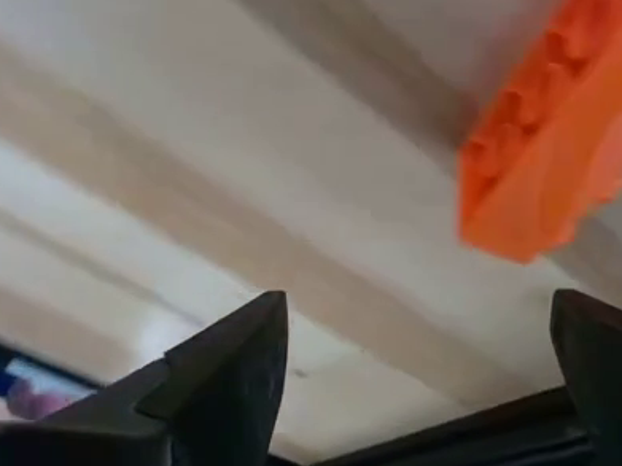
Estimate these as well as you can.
Would the orange block at pixel <602, 88> appear on the right or left if this photo were shown mirrored?
left

Pushing the orange block at pixel <602, 88> from its left side in the image, would it travel toward the edge or the middle of the photo?
the edge

